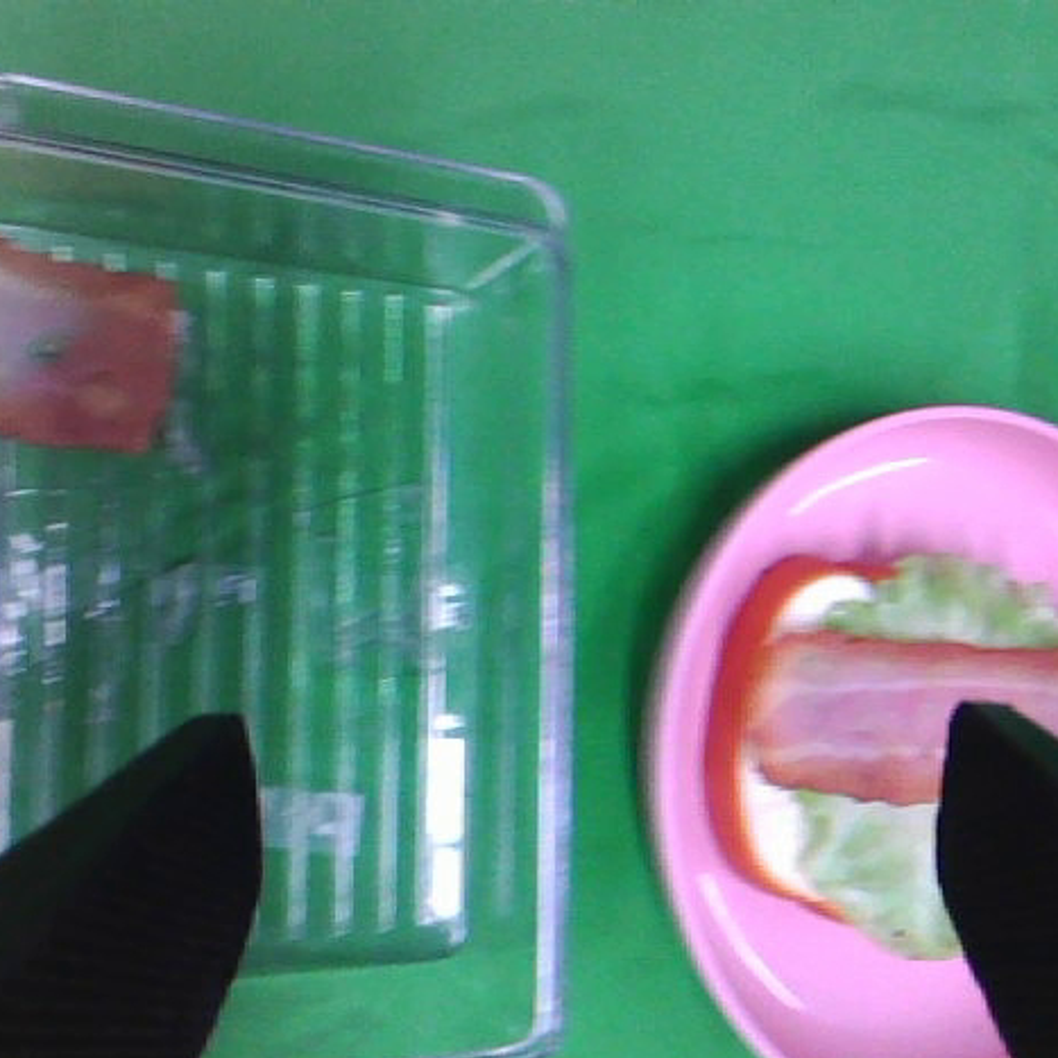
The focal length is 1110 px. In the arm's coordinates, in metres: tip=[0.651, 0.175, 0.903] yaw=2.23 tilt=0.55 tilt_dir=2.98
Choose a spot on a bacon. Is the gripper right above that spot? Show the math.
Bacon: pixel (7, 340)
Where the gripper would land: (295, 618)
Offset right in the image ≈ -0.063 m
Offset up in the image ≈ 0.063 m
Image right, in the arm's axes = (cos(yaw), sin(yaw)) = (cos(2.23), sin(2.23)) = (-0.612, 0.790)
Image up, in the arm's axes = (-sin(yaw), cos(yaw)) = (-0.790, -0.612)
Move = offset right × image right + offset up × image up = -0.063 × (-0.612, 0.790) + 0.063 × (-0.790, -0.612) = (-0.011, -0.088) m
Goal = tip + move = (0.651, 0.175) + (-0.011, -0.088) = (0.640, 0.087) m
Length of the move = √((-0.011)² + (-0.088)²) = 0.089 m
Lined up (within 0.02 m)? 0.089 ≥ 0.02, so no
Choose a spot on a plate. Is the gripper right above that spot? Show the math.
Plate: pixel (991, 485)
Where the gripper would land: (295, 618)
Offset right in the image ≈ 0.210 m
Offset up in the image ≈ 0.037 m
Image right, in the arm's axes = (cos(yaw), sin(yaw)) = (cos(2.23), sin(2.23)) = (-0.612, 0.790)
Image up, in the arm's axes = (-sin(yaw), cos(yaw)) = (-0.790, -0.612)
Move = offset right × image right + offset up × image up = 0.210 × (-0.612, 0.790) + 0.037 × (-0.790, -0.612) = (-0.158, 0.143) m
Goal = tip + move = (0.651, 0.175) + (-0.158, 0.143) = (0.493, 0.318) m
Length of the move = √((-0.158)² + 0.143²) = 0.213 m
Lined up (within 0.02 m)? 0.213 ≥ 0.02, so no
